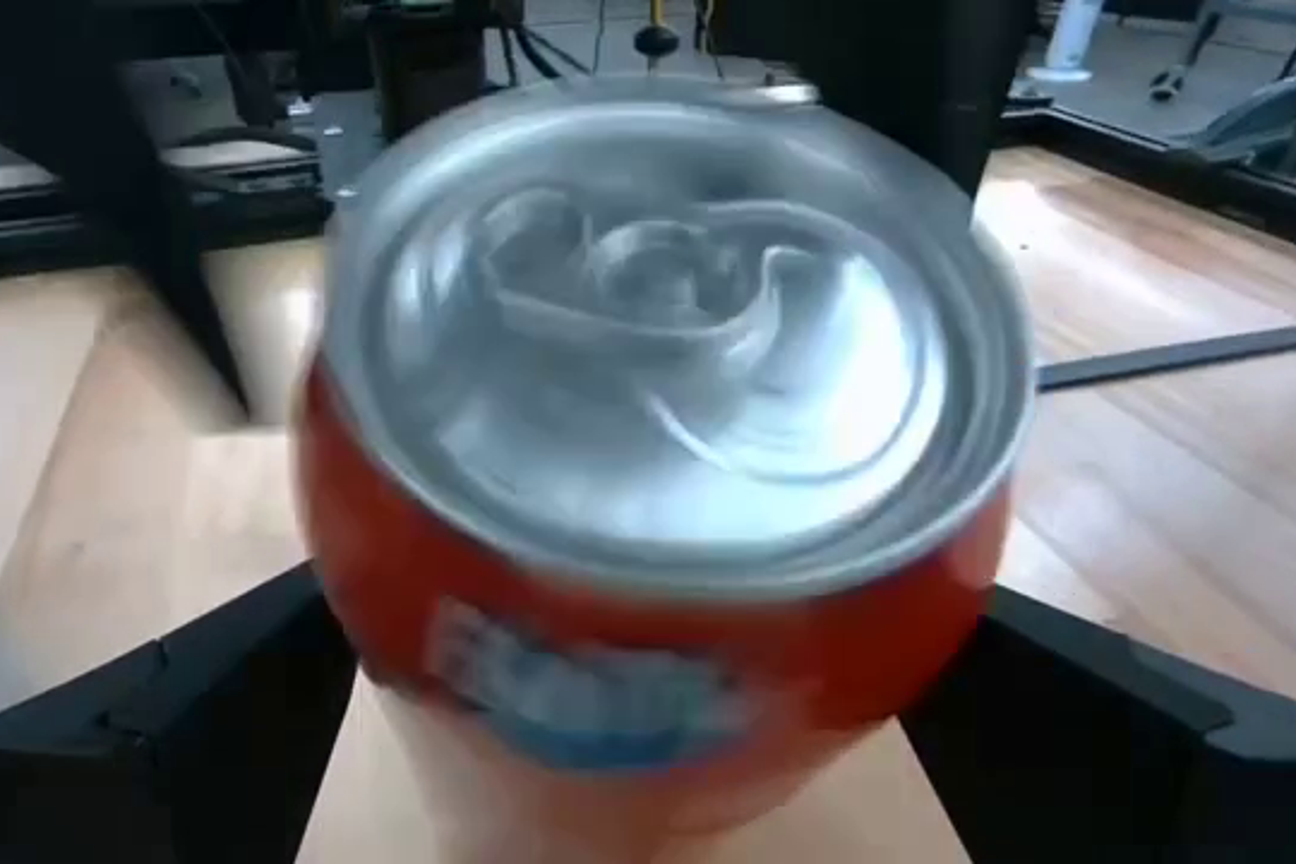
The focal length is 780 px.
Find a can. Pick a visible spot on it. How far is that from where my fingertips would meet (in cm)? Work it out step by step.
Where the fingertips would meet: pixel (625, 570), depth ≈ 10.9 cm
Can: pixel (663, 418), depth ≈ 6.0 cm
Ahead = object depth - fingertip depth = 6.0 - 10.9 = -4.9 cm
Right of the fingertips ≈ -0.2 cm
Down from the fingertips ≈ -2.0 cm
Straight-line distance = sqrt(ahead^2 + right^2 + down^2) = sqrt((-4.9)^2 + (-0.2)^2 + (-2.0)^2) = 5.3 cm
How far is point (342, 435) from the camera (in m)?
0.06
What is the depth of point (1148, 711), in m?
0.06
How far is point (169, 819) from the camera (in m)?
0.06
